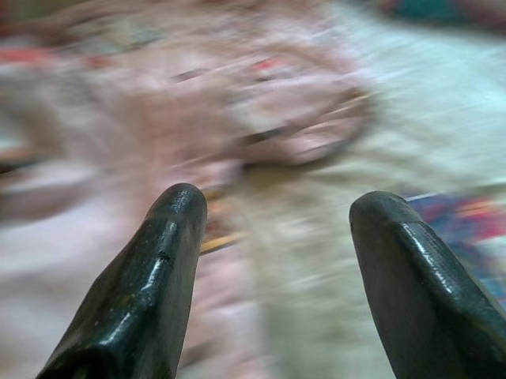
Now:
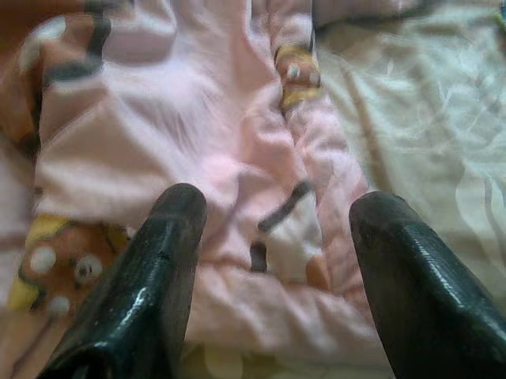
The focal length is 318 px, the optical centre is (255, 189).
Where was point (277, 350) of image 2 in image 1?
out of view
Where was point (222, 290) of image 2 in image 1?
out of view
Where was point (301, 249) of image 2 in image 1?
out of view
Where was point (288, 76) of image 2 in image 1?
hidden
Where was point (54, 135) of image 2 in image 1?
out of view
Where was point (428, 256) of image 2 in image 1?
on the gripper
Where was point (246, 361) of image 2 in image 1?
out of view
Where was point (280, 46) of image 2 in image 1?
hidden
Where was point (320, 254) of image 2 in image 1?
out of view
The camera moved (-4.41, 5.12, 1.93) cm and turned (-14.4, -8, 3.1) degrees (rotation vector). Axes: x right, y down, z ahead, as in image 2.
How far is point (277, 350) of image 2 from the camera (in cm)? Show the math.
Same point in image 1: out of view, so can't triangulate
Estimated depth ≈ 18.1 cm
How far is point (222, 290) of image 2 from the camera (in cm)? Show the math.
Same point in image 1: out of view, so can't triangulate
Estimated depth ≈ 17.7 cm
